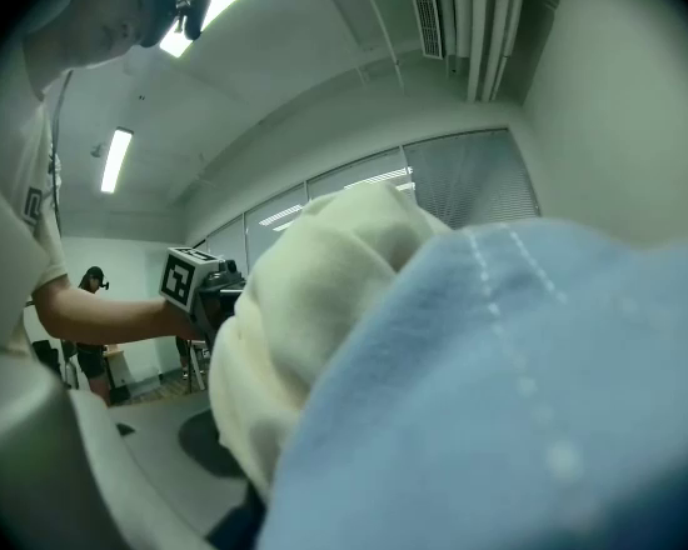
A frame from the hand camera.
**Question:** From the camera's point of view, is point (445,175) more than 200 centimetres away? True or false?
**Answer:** False.

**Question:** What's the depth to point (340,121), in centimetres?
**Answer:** 188.9

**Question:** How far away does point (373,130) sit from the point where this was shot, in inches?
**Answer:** 68.4

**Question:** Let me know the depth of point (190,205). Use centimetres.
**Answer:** 324.3

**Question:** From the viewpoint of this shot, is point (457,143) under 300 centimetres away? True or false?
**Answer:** True.

